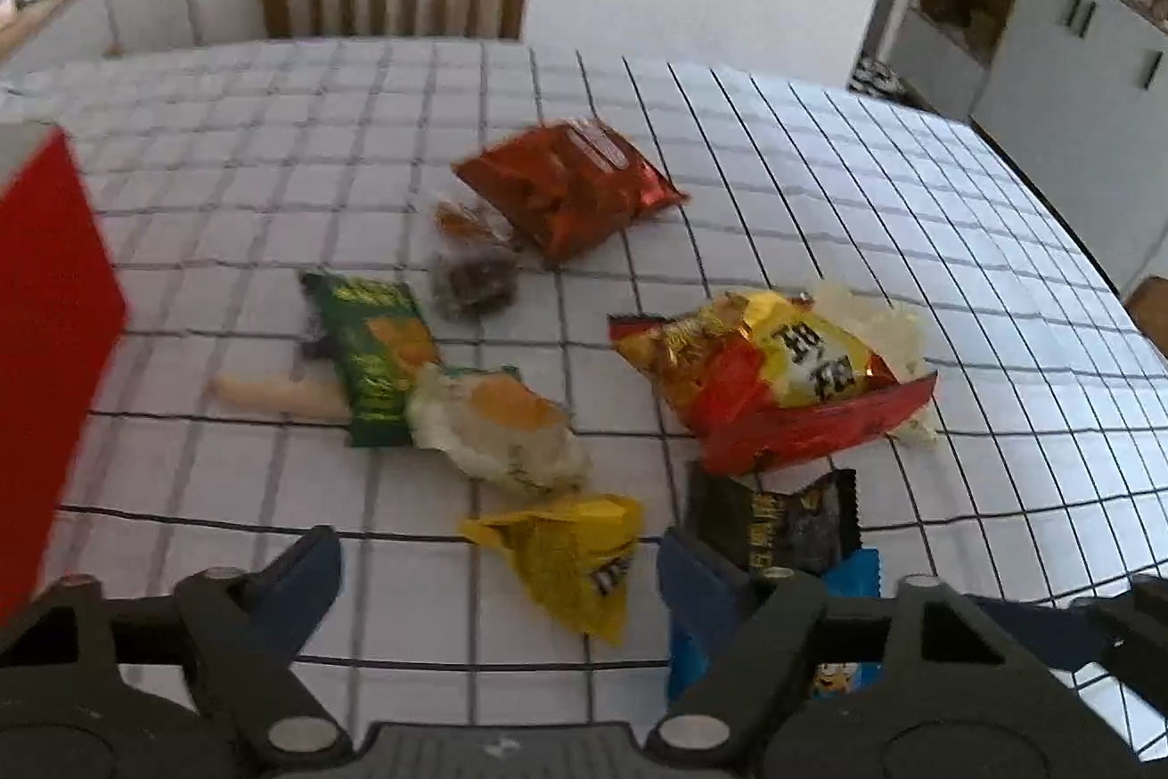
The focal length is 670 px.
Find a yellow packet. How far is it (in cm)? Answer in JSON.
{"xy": [574, 546], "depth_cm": 20.2}
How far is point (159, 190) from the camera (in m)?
0.353
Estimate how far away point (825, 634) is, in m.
0.081
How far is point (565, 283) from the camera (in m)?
0.320
